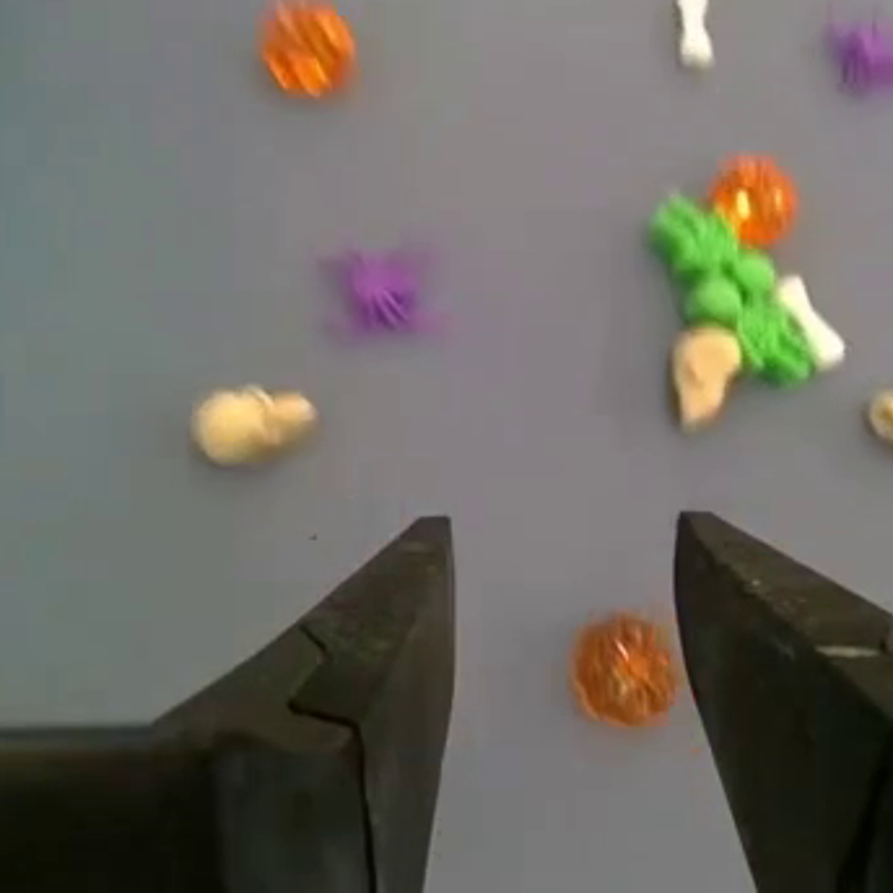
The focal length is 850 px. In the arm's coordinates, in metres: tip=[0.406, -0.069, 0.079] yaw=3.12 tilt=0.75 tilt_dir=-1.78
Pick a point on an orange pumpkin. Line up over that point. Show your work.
Orange pumpkin: pixel (626, 668)
Going straight down, the gripper lands at: (458, 644)
Error right in the image ~ 0.036 m
Error up in the image ~ -0.005 m
Image right, in the arm's axes = (cos(yaw), sin(yaw)) = (cos(3.12), sin(3.12)) = (-1.000, 0.022)
Image up, in the arm's axes = (-sin(yaw), cos(yaw)) = (-0.022, -1.000)
Move = error right * image right + error up * image up = 0.036 * (-1.000, 0.022) + (-0.005) * (-0.022, -1.000) = (-0.036, 0.006) m
New position = tip + move = (0.406, -0.069) + (-0.036, 0.006) = (0.370, -0.063) m
Distance to move = sqrt((-0.036)**2 + 0.006**2) = 0.036 m
Already lined up (within 0.02 m)? 0.036 >= 0.02, so no
